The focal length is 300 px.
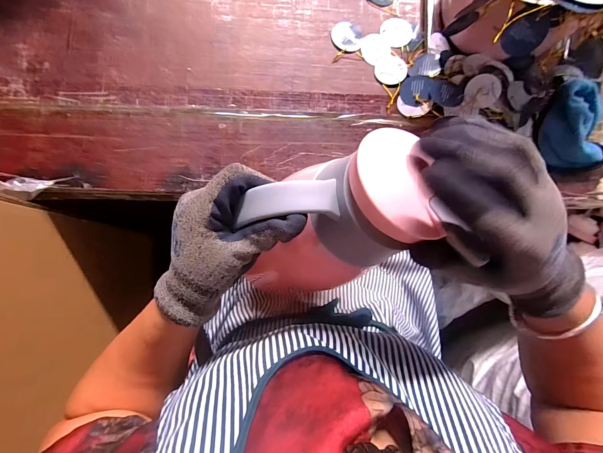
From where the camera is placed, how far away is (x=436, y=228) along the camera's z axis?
19.3 centimetres

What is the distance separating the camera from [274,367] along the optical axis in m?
0.231

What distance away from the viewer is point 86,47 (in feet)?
1.497

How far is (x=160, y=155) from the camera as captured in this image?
450 mm

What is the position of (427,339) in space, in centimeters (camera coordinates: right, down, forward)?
(19.5, 17.5, 46.5)

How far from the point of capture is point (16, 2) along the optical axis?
45.8 centimetres

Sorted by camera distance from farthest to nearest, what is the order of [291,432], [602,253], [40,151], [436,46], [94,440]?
[602,253], [436,46], [40,151], [94,440], [291,432]

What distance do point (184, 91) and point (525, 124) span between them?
54.3 centimetres

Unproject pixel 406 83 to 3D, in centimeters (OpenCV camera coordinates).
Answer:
(16.9, -23.2, 48.7)

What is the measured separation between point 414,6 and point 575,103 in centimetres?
29.5

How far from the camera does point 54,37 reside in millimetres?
456

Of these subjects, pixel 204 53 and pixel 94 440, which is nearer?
pixel 94 440

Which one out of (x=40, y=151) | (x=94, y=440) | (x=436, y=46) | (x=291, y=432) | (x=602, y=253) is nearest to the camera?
(x=291, y=432)

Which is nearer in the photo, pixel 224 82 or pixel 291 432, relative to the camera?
pixel 291 432

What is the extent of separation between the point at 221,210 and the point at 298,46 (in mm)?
394

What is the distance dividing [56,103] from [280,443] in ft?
1.778

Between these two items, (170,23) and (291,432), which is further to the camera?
(170,23)

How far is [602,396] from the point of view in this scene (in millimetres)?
280

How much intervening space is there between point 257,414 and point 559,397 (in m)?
0.318

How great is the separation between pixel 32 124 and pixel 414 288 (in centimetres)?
63.6

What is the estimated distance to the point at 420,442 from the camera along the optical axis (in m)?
0.191

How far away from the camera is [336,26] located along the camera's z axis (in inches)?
19.48

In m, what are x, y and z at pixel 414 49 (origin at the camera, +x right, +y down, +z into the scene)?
(0.189, -0.295, 0.501)
